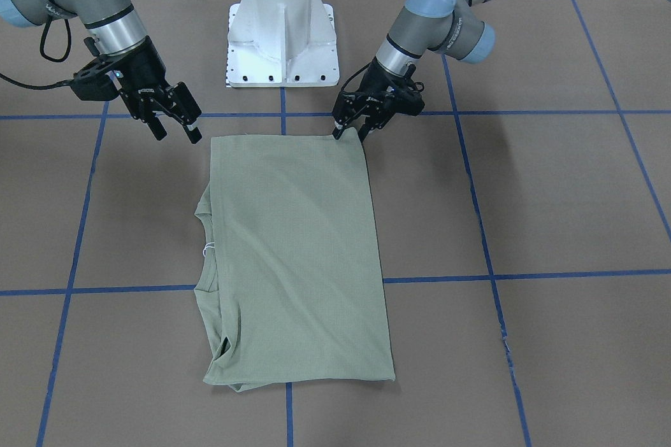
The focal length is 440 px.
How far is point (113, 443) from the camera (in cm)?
70.6
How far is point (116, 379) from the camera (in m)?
0.750
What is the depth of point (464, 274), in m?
0.854
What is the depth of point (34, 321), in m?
0.783
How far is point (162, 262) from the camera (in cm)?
84.2
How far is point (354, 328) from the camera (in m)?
0.781
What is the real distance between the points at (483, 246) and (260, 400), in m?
0.519
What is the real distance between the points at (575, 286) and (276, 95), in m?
0.748
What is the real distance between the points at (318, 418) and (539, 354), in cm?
41.7
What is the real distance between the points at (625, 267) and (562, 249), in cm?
12.6
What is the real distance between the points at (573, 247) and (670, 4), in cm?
85.2
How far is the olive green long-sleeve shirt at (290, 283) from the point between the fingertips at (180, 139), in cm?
32.3
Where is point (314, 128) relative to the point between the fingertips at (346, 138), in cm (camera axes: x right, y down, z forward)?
-7.1, -2.9, 3.2
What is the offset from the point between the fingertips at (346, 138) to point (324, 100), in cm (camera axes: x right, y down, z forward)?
-4.7, -10.2, 6.6
